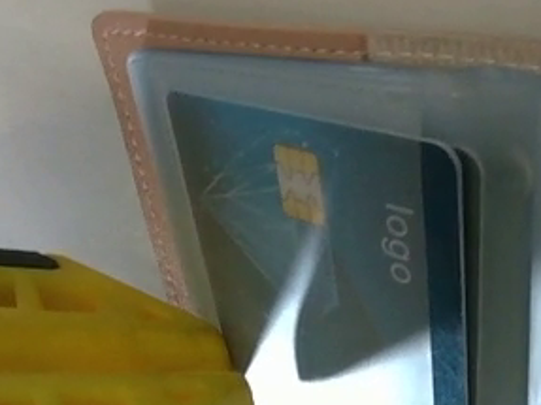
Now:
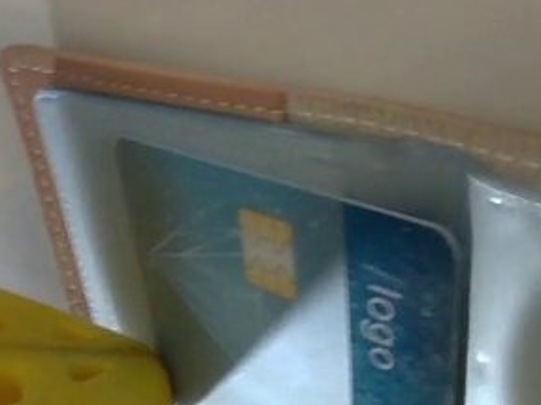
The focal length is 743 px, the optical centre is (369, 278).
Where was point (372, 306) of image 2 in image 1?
moved
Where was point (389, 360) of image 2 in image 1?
moved
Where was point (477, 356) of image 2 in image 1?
moved
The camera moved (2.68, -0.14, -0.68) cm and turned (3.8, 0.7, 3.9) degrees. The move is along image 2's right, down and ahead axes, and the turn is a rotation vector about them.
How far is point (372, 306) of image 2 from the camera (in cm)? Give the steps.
Match in image 1: it moved, so can't triangulate
Depth ~ 9.1 cm
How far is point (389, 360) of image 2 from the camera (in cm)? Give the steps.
Match in image 1: it moved, so can't triangulate
Depth ~ 9.4 cm
